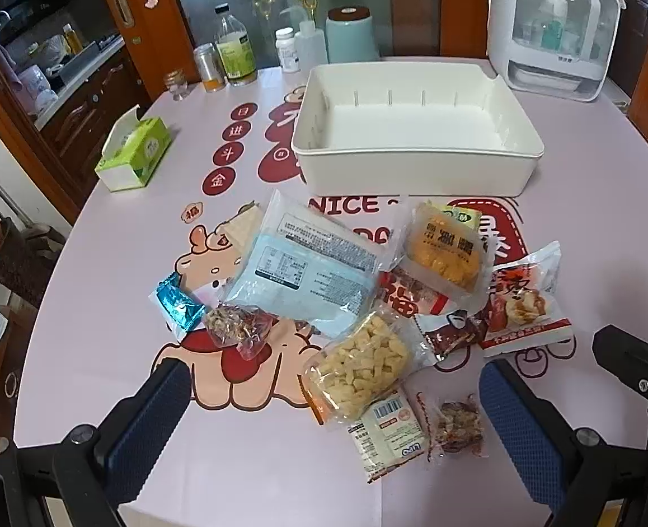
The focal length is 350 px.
How long would a straight line from the table @ (614, 220) to the glossy snack packets @ (311, 265) be, in centimeters? 44.2
Work out whether pixel (261, 80) or the glossy snack packets @ (311, 265) is the more distant one. pixel (261, 80)
Work out how far the table @ (614, 220) is from the camera's viewpoint. I need it in centimeters. 36.9
Estimate the real-world distance between pixel (43, 167) and pixel (261, 80). I need it in centimeters. 96.8
